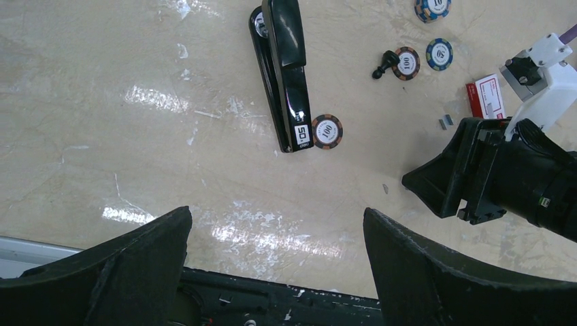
**Question:** which one closer to camera, the black stapler at column 287, row 75 or the red-and-white box at column 486, row 97?
**Answer:** the black stapler

**Question:** Who is nearer to the camera, pixel column 165, row 134 or pixel column 361, row 119?
**Answer:** pixel column 165, row 134

**Question:** Can you estimate how far the red-and-white box at column 486, row 97 is from pixel column 460, row 103, in inches?
**Answer:** about 1.2 inches

**Question:** Pixel column 297, row 253 is how far from the camera, in inches?
**Answer:** about 13.4 inches

**Question:** Kindly provide the distance between pixel column 297, row 253 and the black stapler at column 287, row 75. Report lengths in inches.
**Answer:** about 7.9 inches

**Question:** Estimate how far pixel column 195, row 185 lies from pixel column 165, row 134 in the physical scene. Report lengths in inches.
**Answer:** about 2.3 inches

**Question:** Looking at this photo, what's the depth of pixel column 403, row 79, in inches?
**Answer:** about 13.9 inches

